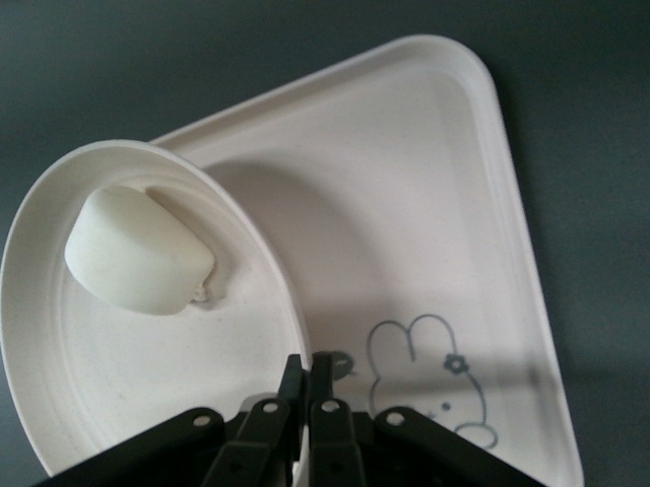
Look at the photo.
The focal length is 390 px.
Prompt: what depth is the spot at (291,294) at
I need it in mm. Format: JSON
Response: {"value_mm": 158}

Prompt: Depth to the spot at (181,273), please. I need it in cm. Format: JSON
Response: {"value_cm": 18.2}

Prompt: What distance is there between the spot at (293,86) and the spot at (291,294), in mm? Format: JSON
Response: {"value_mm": 111}

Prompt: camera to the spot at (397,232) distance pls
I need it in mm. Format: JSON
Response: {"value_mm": 186}

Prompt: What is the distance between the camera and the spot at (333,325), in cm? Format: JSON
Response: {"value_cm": 20.0}

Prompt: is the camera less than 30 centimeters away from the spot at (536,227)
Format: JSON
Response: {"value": true}

